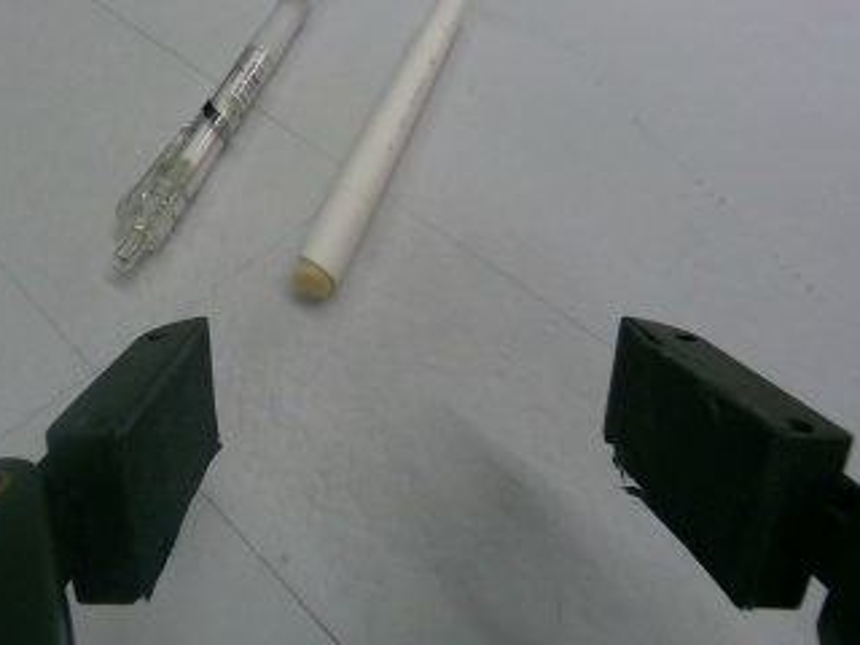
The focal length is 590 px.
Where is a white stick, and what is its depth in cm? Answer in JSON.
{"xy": [382, 149], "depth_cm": 17.4}
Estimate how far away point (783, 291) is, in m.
0.160
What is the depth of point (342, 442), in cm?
13.1
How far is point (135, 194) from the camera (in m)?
0.163
